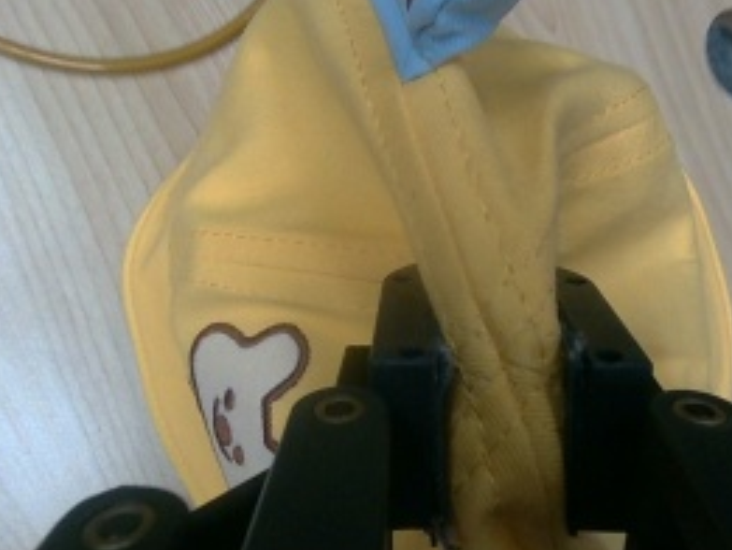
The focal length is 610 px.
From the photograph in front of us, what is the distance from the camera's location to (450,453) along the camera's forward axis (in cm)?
8.3

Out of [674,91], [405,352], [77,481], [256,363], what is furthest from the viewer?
[674,91]

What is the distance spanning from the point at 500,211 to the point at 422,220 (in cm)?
1.2

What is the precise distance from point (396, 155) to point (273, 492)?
52 millimetres

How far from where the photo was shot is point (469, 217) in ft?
0.286

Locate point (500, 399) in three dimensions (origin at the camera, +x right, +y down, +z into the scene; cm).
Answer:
(1.9, 1.8, 8.4)

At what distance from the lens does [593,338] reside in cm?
8.1

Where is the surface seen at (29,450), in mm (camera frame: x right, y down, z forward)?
(-114, 60, 217)

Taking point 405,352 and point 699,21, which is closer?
point 405,352

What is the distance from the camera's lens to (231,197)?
14.0cm

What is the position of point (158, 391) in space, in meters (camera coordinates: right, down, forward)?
(-0.071, 0.041, 0.218)

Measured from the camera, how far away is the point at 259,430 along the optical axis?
12.3 cm

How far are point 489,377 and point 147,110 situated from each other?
194 millimetres

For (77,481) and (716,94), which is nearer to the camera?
(77,481)

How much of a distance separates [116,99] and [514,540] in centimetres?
21.2

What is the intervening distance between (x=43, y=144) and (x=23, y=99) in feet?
0.055

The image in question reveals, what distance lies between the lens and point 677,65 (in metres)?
0.290

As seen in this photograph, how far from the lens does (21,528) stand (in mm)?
215

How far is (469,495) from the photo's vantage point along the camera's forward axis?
0.084m

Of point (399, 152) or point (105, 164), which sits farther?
point (105, 164)

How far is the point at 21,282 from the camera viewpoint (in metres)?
0.221

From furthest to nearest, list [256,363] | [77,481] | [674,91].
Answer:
[674,91]
[77,481]
[256,363]

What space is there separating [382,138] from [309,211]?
0.145 ft
